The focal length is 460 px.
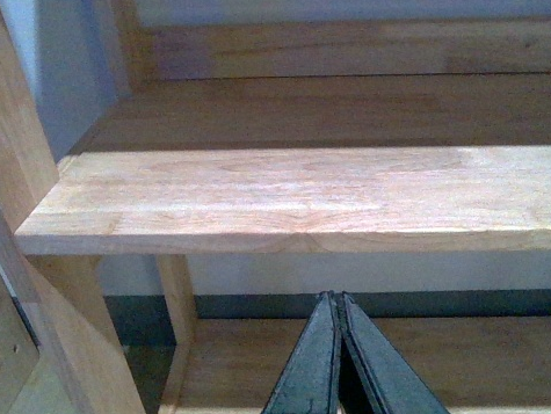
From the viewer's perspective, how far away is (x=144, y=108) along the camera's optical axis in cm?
47.1

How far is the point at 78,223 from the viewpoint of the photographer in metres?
0.300

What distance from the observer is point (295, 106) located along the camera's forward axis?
1.510 feet

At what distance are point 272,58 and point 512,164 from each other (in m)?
0.290

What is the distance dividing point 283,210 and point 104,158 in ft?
0.553

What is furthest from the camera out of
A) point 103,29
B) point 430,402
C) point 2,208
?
point 103,29

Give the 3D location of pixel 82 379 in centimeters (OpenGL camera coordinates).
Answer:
(-15.8, -14.2, -38.3)

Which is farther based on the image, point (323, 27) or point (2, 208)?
point (323, 27)

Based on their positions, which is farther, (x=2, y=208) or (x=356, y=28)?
(x=356, y=28)

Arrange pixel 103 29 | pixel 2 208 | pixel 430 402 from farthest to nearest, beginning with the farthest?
pixel 103 29
pixel 2 208
pixel 430 402

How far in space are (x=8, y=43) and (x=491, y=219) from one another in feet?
1.048

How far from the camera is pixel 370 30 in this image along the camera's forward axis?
0.501 metres

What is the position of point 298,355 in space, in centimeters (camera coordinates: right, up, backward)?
(0.4, -2.5, -7.8)

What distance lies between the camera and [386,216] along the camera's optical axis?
0.292m

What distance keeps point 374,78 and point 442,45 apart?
8.2 cm

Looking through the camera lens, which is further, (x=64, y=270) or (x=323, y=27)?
(x=323, y=27)

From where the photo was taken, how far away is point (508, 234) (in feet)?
0.911

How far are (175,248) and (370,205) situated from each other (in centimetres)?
12.9

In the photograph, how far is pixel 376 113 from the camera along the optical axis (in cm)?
43.5

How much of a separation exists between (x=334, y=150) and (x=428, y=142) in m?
0.080

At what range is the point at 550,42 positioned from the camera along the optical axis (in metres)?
0.496

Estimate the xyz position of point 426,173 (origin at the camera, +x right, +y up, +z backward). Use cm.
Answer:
(11.1, 2.5, -33.5)

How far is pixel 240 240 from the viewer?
28.8 centimetres
